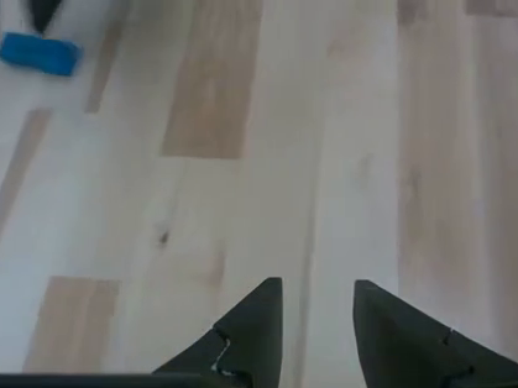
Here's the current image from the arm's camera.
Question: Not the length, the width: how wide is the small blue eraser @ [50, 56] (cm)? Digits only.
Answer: 1.9

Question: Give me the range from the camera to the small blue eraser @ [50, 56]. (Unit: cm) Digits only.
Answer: 24.9

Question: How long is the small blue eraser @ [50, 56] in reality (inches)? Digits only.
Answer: 2.0

